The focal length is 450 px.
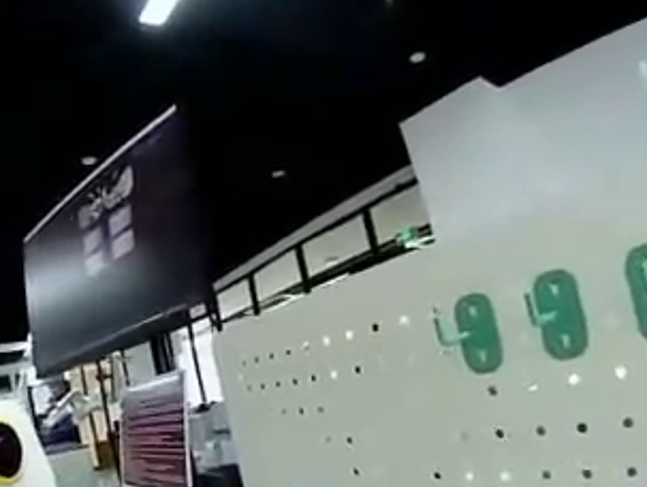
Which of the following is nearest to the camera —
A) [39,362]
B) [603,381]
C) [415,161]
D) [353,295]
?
[603,381]

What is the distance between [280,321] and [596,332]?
0.256 m

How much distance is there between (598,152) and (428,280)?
103.28 inches

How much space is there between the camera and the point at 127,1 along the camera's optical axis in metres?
1.888

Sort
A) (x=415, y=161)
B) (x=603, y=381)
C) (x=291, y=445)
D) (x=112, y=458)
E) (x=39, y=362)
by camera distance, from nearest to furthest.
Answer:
(x=603, y=381)
(x=291, y=445)
(x=39, y=362)
(x=415, y=161)
(x=112, y=458)

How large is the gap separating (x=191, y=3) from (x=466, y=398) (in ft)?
7.956

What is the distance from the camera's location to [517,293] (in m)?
0.223

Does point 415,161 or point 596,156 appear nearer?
point 596,156

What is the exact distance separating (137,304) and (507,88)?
110.24 inches

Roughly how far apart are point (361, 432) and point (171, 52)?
8.463ft

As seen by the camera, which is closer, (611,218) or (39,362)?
(611,218)

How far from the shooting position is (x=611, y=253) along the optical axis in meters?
0.185

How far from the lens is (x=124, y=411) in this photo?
0.899m

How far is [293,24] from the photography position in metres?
2.417

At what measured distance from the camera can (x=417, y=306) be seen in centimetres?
27.2

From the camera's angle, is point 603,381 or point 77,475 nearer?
point 603,381

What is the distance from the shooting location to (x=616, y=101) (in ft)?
7.186

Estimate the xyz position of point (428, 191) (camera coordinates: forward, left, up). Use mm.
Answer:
(3076, -720, 377)

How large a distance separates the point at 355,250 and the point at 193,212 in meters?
3.801

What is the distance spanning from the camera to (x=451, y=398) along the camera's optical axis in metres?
0.250

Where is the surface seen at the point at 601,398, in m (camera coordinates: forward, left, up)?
(0.183, -0.138, -0.069)

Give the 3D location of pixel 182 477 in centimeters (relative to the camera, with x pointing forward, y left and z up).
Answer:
(65.6, 23.8, -38.5)

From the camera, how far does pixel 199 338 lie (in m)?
5.954
